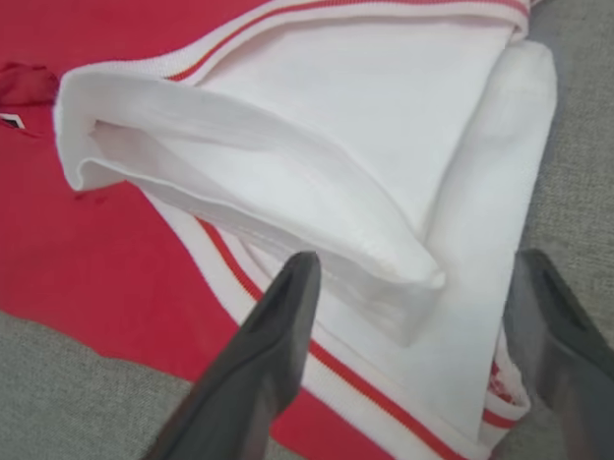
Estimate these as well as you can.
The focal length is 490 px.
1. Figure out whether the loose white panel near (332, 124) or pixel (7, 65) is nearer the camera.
loose white panel near (332, 124)
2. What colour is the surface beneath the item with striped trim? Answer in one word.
Grey
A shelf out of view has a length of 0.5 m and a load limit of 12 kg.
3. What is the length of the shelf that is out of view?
0.5 m
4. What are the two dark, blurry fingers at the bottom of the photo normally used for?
Gripping objects
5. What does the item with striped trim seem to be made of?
It seems to be made of soft fabric.
